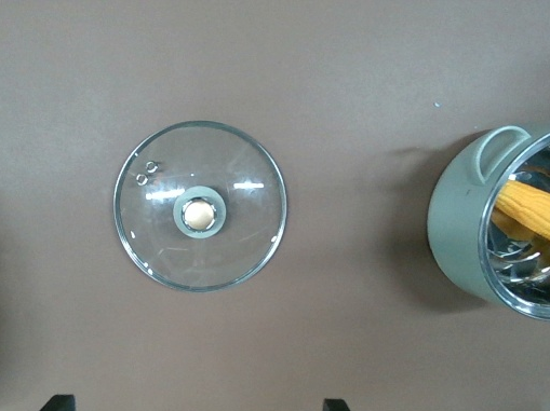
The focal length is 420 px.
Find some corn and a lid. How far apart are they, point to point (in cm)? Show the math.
Corn: pixel (531, 210), depth ≈ 51.3 cm
Lid: pixel (199, 205), depth ≈ 53.2 cm
Offset across the image ≈ 41.1 cm
Depth offset = 53.2 − 51.3 = 1.9 cm
Distance = √(offset across the image² + depth offset²) = √(41.1² + 1.9²) = 41.1 cm
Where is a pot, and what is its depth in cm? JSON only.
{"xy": [455, 232], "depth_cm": 52.9}
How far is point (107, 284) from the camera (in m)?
0.608
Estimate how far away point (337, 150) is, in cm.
58.0
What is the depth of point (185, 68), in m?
0.545
